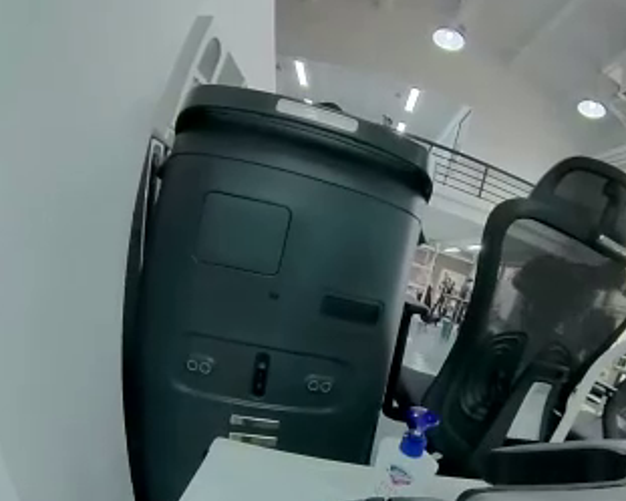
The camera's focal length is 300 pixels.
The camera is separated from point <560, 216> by 19.7 inches.
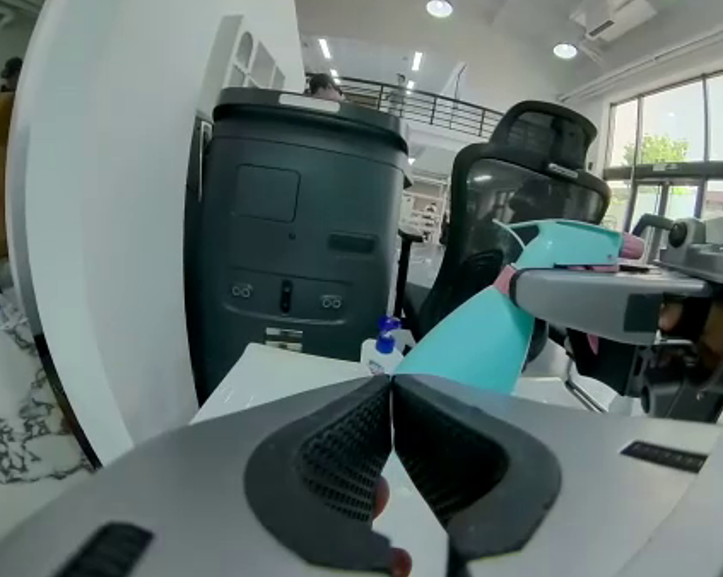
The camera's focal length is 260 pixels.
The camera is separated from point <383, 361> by 15.7 inches.
